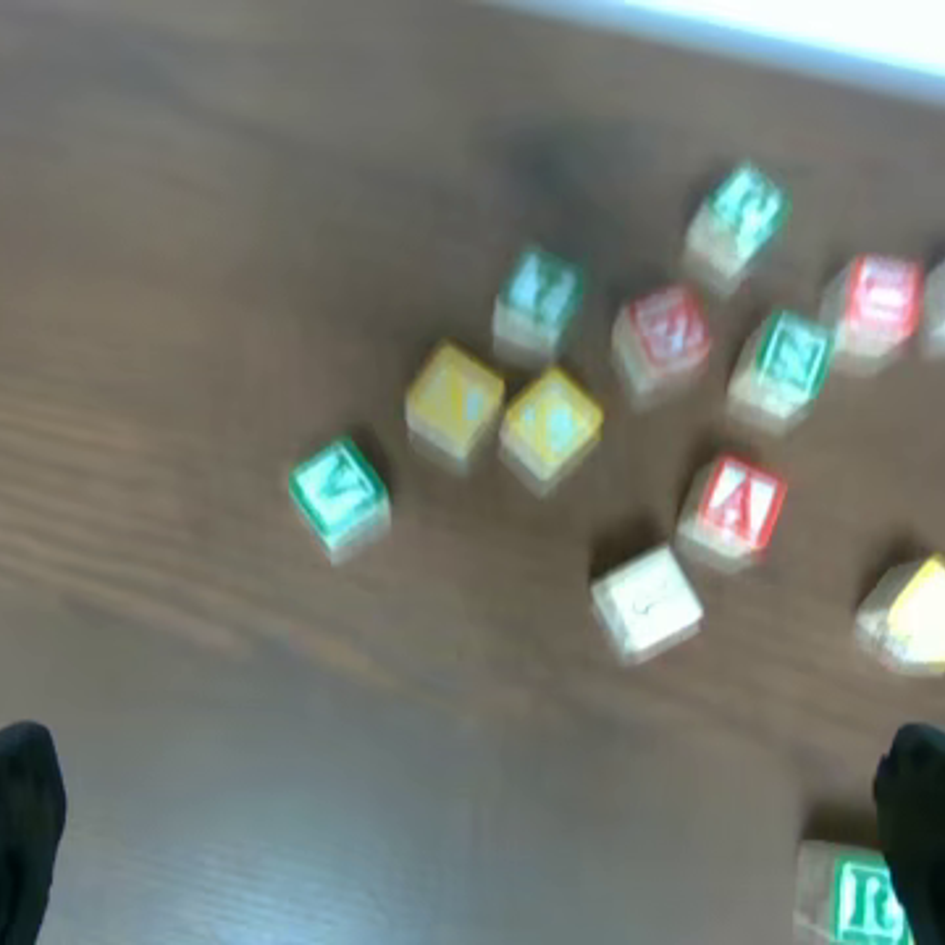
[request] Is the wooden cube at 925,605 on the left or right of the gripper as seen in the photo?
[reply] right
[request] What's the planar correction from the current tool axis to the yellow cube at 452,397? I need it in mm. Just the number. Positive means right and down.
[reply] [-4, 51]
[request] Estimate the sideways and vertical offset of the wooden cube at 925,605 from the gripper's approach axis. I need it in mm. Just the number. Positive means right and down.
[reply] [181, 120]
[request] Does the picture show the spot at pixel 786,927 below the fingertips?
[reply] yes
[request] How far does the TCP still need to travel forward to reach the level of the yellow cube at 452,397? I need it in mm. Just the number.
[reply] 249
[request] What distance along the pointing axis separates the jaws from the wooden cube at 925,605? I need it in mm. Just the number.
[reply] 206
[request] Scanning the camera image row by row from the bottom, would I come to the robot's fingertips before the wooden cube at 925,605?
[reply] yes
